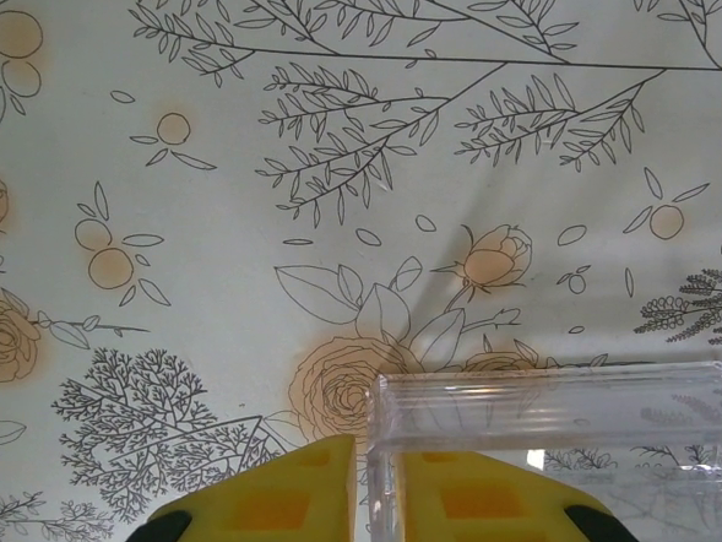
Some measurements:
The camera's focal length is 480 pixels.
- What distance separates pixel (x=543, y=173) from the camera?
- 0.124 metres, roughly.
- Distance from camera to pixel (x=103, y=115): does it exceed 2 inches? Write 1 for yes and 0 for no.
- 1
